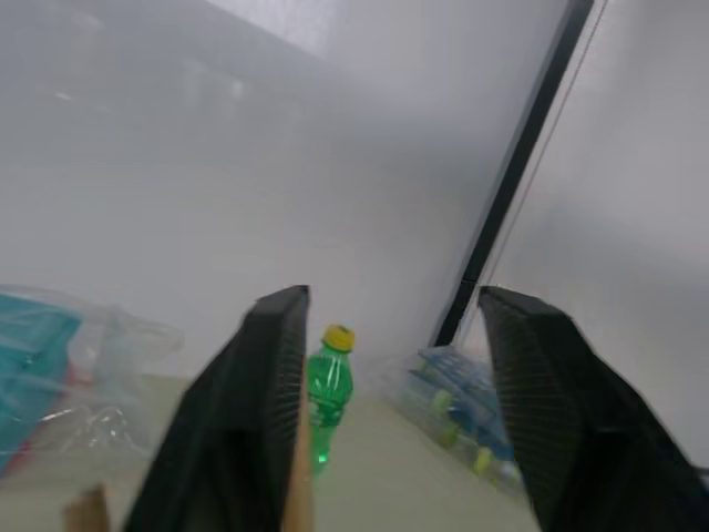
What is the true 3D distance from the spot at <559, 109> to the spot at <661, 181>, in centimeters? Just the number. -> 24.9
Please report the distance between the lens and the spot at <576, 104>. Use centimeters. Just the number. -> 91.4
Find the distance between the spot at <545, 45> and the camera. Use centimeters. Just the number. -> 86.7
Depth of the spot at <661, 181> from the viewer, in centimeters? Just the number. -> 81.2
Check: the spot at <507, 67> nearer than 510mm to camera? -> no
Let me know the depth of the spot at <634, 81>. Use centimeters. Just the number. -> 85.4
